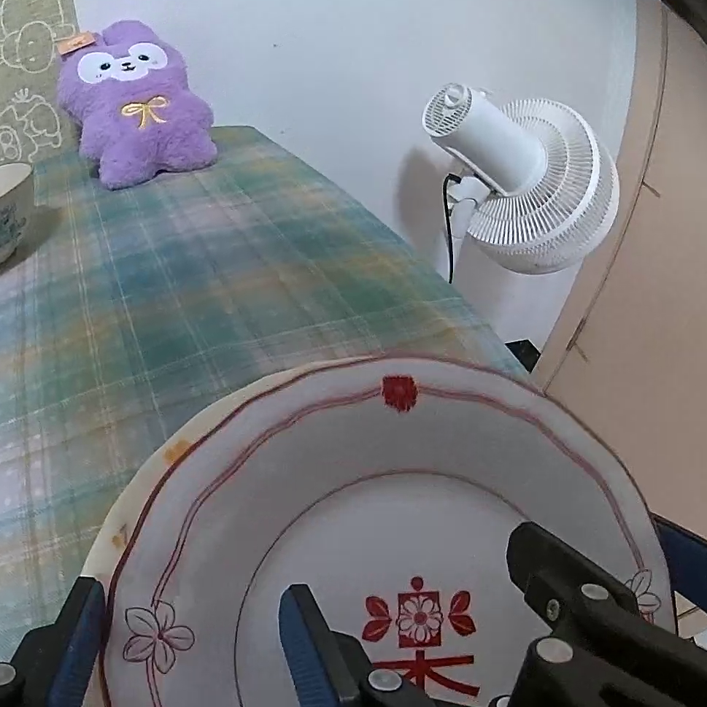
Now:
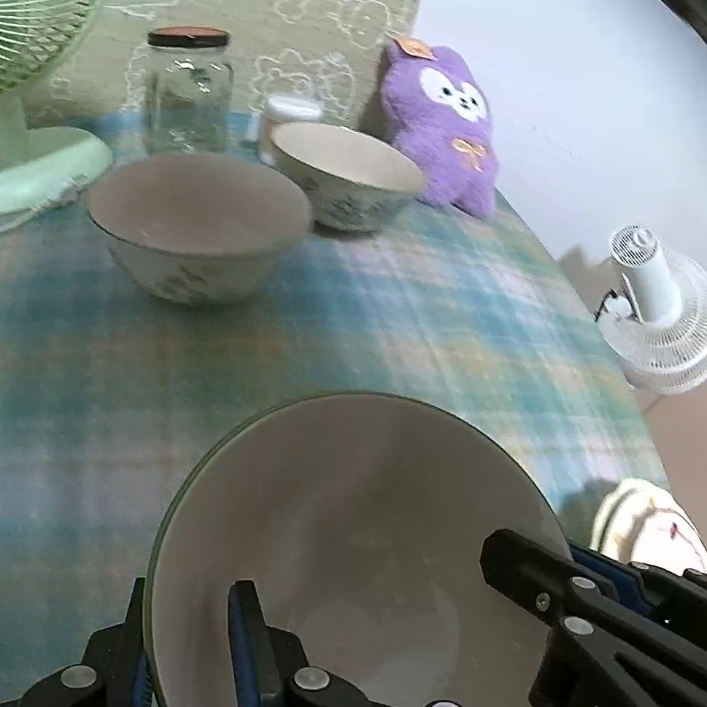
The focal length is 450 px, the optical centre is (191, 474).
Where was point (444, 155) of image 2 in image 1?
[115, 130]
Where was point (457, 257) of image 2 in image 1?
[128, 226]
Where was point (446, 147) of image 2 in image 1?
[114, 121]
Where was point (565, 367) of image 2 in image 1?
[262, 280]
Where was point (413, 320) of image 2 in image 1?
[19, 330]
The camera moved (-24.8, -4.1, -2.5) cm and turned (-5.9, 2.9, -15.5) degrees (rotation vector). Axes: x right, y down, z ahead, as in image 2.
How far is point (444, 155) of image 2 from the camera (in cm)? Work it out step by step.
Same point in image 1: (115, 130)
Lens distortion: too large to triangulate
Depth by eye ≈ 31.1 cm
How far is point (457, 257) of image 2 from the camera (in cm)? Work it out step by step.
Same point in image 1: (128, 226)
Lens distortion: too large to triangulate
Depth by eye ≈ 31.8 cm
